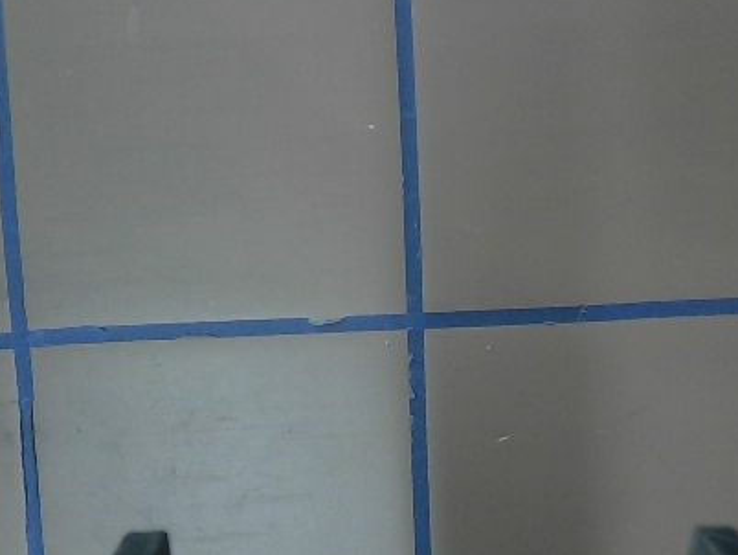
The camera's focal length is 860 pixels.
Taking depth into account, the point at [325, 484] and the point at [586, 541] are 6.3 inches apart.
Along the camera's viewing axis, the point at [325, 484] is 20.1 inches out.
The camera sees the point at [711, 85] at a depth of 19.7 inches.
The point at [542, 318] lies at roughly 19.9 inches from the camera.
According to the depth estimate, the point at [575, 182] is 19.8 inches from the camera.
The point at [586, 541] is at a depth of 20.0 inches.
